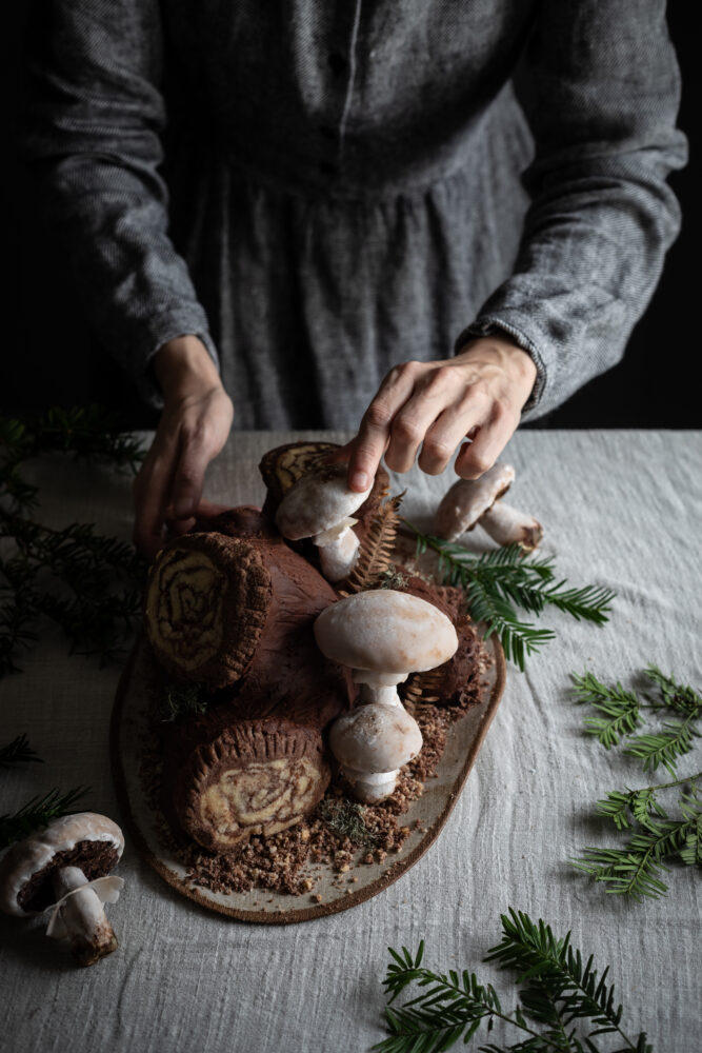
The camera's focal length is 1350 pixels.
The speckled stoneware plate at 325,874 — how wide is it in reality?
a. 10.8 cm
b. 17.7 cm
b.

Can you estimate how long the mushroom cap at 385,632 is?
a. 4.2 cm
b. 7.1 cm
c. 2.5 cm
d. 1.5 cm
b.

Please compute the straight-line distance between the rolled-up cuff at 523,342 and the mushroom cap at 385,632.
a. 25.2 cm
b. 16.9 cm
a.

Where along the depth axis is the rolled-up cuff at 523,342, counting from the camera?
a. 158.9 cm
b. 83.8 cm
b.

